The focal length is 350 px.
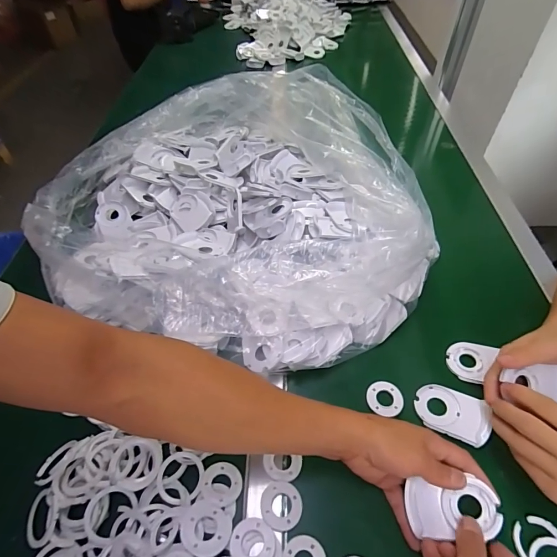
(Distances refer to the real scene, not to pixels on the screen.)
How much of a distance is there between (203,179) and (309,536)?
1.845ft

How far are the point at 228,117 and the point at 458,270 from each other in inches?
26.56

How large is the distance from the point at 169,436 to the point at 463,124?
56.71 inches

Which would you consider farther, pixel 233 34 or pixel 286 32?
pixel 233 34

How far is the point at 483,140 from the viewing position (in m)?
1.353

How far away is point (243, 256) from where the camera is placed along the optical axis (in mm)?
479

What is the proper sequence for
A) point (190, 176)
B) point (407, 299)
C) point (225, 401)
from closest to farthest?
1. point (225, 401)
2. point (407, 299)
3. point (190, 176)

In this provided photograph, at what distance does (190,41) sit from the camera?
52.24 inches

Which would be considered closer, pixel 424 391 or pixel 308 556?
pixel 308 556

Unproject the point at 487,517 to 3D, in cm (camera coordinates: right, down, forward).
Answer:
(19.9, 22.8, 33.3)

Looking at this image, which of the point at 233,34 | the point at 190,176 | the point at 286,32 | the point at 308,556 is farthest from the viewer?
the point at 233,34

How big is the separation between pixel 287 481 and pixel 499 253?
695 millimetres

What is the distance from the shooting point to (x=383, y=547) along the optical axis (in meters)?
0.353

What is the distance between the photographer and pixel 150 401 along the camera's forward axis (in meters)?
0.296

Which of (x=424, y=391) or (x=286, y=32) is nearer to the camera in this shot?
(x=424, y=391)

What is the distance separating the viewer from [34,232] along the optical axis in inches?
21.25

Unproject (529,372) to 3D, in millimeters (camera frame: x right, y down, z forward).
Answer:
(275, 104, 385)

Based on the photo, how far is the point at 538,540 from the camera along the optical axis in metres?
0.352

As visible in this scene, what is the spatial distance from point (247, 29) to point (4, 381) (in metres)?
1.551

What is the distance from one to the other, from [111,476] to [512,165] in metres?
2.098

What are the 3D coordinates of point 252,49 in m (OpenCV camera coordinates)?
(-0.089, -0.771, 1.180)

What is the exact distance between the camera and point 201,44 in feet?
4.370

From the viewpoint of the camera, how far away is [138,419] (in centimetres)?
30.4
